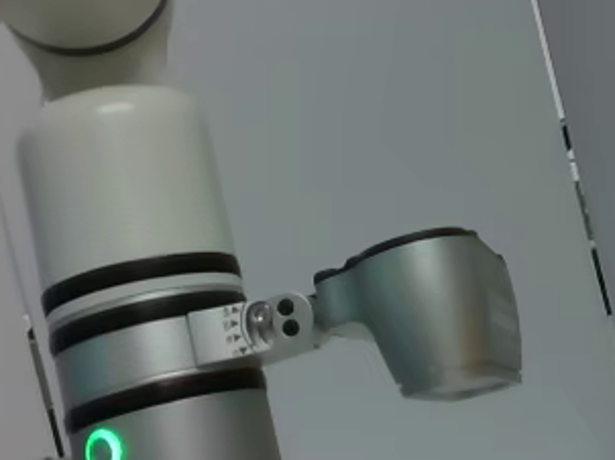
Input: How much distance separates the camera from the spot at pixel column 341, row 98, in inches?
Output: 34.1
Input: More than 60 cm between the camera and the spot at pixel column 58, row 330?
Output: nope
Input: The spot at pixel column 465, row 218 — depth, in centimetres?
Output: 88.8
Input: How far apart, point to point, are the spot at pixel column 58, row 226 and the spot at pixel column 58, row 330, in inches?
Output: 1.2
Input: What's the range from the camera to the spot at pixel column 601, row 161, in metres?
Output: 0.871
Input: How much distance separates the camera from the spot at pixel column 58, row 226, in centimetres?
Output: 36.7
